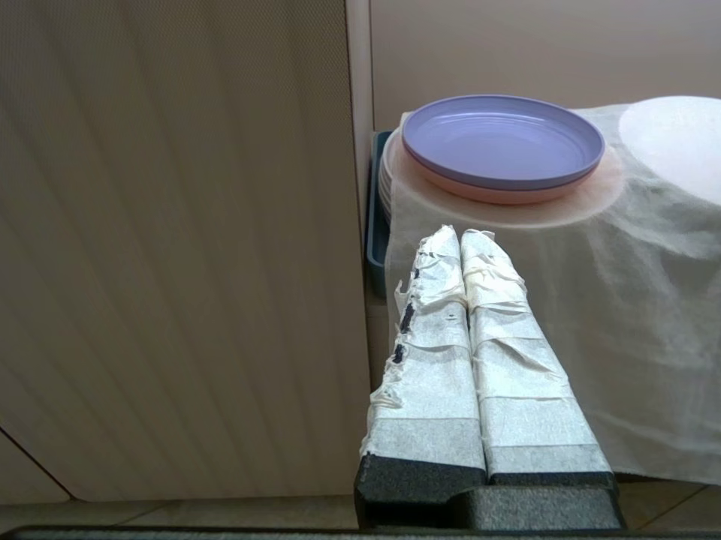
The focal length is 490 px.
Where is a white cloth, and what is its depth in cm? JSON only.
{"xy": [713, 297], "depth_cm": 45.6}
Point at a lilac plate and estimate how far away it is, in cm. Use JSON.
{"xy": [509, 143], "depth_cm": 52.4}
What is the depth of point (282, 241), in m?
0.371
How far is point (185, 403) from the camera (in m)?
0.516
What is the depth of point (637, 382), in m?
0.453
